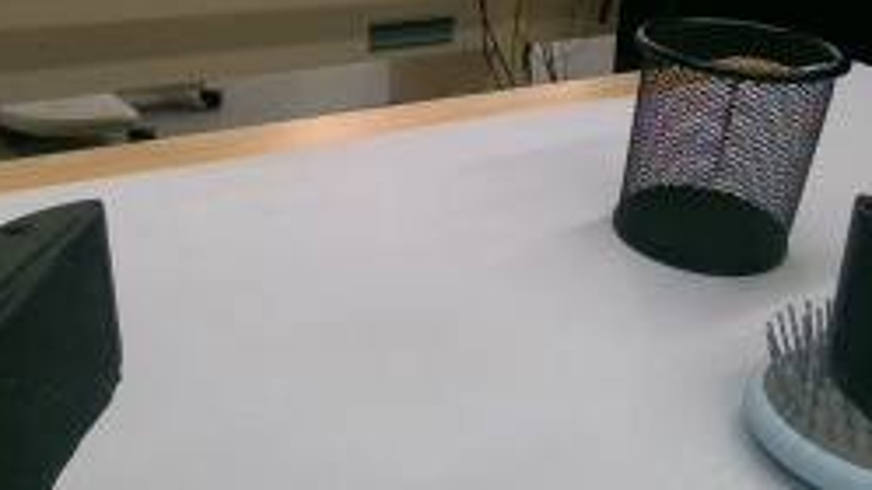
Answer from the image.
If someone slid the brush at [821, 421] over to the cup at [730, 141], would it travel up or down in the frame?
Up.
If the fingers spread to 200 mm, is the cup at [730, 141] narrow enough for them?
Yes.
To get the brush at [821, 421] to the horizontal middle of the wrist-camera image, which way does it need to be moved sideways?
Left.
